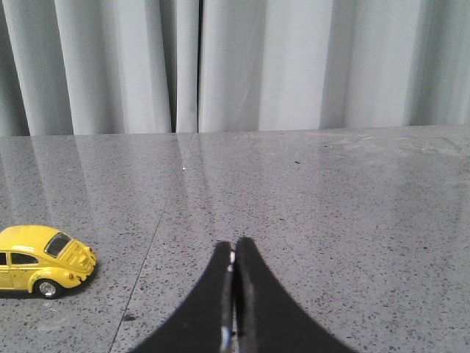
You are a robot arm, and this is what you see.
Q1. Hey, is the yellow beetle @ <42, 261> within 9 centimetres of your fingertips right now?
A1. Nope

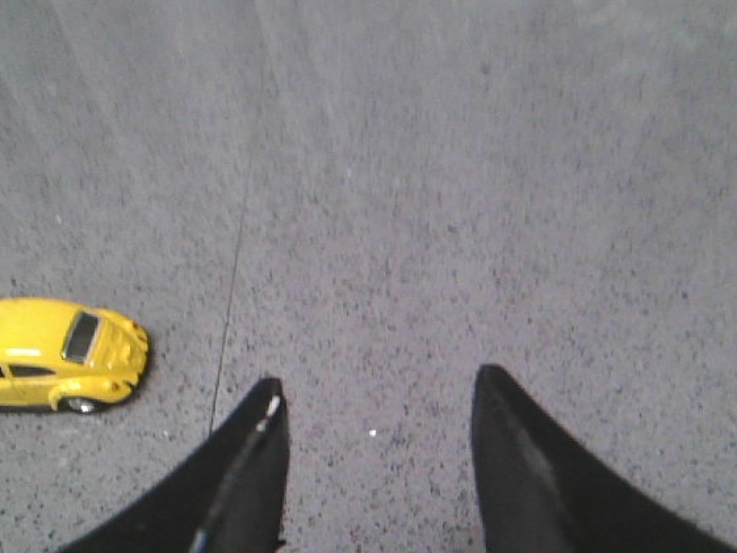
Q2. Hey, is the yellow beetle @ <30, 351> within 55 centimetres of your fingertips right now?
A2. Yep

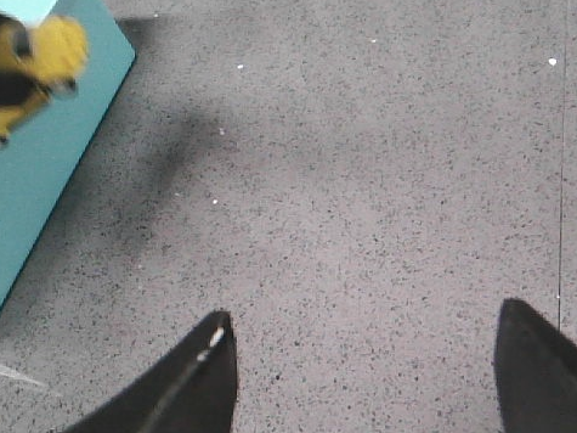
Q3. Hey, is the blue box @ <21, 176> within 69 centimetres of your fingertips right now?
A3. Yep

